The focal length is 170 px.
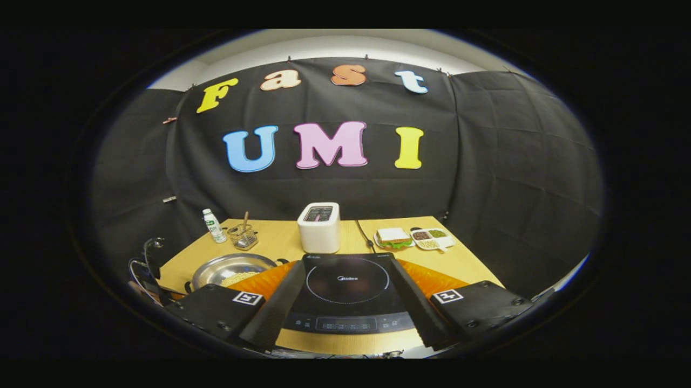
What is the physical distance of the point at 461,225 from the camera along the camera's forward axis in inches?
32.50

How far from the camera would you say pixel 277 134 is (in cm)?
69.0

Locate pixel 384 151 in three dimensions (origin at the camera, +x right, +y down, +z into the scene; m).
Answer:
(0.188, -0.306, 0.739)

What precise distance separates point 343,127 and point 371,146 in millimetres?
170

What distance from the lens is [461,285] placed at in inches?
2.94

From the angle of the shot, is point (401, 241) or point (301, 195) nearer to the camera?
point (401, 241)

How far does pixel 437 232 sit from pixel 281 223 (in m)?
0.731

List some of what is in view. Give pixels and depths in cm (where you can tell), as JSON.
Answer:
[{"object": "pot", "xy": [232, 268], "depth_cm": 38.6}, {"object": "white toaster", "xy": [319, 227], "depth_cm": 47.0}, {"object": "sectioned dish", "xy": [432, 237], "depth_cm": 55.3}, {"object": "sandwich plate", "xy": [394, 237], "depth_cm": 53.1}, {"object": "cooktop", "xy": [348, 283]}]

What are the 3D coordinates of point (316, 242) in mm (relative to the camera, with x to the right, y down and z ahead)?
(-93, 124, 494)

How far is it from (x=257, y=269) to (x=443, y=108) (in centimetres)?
124.1

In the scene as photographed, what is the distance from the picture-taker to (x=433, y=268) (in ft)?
1.310

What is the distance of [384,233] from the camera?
0.565m

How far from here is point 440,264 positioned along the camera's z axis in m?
0.406

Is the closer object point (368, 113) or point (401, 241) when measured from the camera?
point (401, 241)

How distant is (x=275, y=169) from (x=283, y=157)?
0.267ft

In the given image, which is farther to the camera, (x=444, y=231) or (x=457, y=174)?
(x=457, y=174)

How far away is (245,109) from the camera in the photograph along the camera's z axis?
60.9 cm

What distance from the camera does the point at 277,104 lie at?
61.8 centimetres
